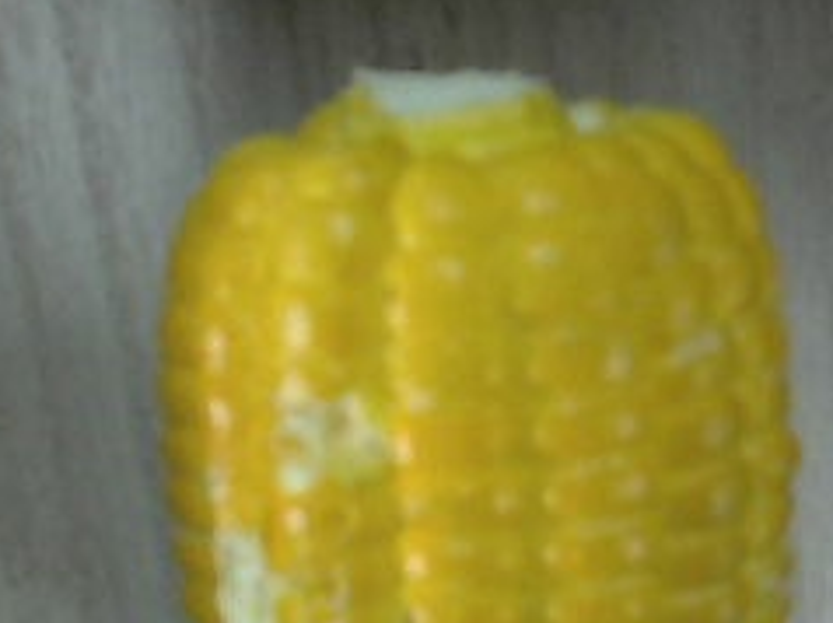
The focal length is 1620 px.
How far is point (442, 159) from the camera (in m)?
0.113
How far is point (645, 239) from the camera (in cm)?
11.2
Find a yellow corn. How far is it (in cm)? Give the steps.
Position in the image: (481, 456)
Opposite edges: (190, 603), (785, 603)
Apparent span = 785 - 190 = 595 px
True span ~ 4.4 cm
Distance from the camera = focal length * true span / apparent span = 1620 * 4.4 / 595 = 12.0 cm
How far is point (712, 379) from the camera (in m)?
0.114
